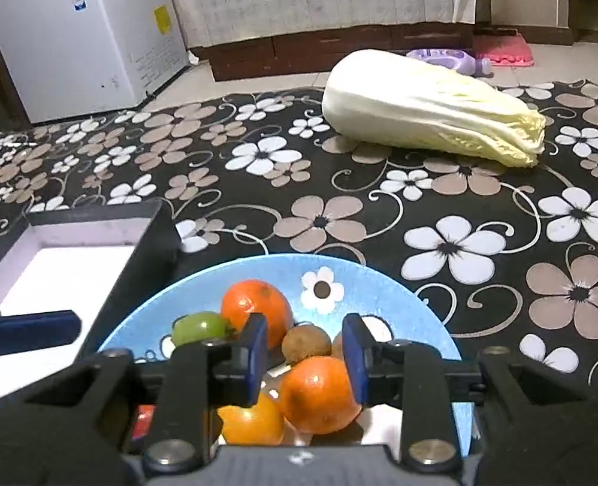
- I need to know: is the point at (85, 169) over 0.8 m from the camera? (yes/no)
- No
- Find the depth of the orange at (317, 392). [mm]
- Around 190 mm
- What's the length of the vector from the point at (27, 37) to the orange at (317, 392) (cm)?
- Around 226 cm
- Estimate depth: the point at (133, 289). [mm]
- Around 280 mm
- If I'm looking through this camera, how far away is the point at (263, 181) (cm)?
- Around 40 cm
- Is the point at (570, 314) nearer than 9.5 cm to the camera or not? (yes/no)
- No
